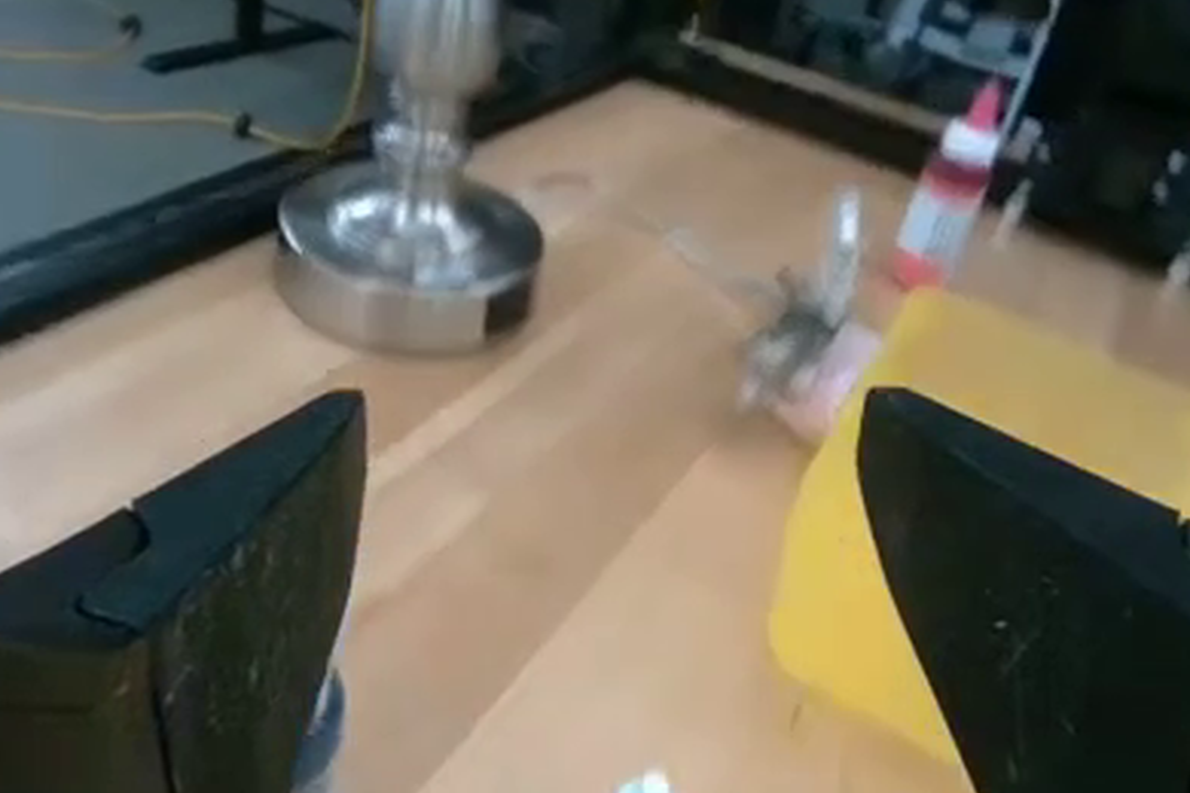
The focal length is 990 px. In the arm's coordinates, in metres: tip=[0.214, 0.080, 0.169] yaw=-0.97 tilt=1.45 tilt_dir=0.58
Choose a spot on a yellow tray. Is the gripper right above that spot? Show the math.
Yellow tray: pixel (1145, 431)
Where the gripper would land: below the picture
Offset right in the picture ~ 0.259 m
Offset up in the picture ~ 0.217 m
Picture right, in the arm's axes = (cos(yaw), sin(yaw)) = (cos(-0.97), sin(-0.97)) = (0.565, -0.825)
Picture up, in the arm's axes = (-sin(yaw), cos(yaw)) = (0.825, 0.565)
Move = offset right * picture right + offset up * picture up = 0.259 * (0.565, -0.825) + 0.217 * (0.825, 0.565) = (0.325, -0.091) m
Target = tip + move = (0.214, 0.080) + (0.325, -0.091) = (0.539, -0.011) m
Length of the move = sqrt(0.325**2 + (-0.091)**2) = 0.337 m
Lined up (within 0.02 m)? 0.337 >= 0.02, so no
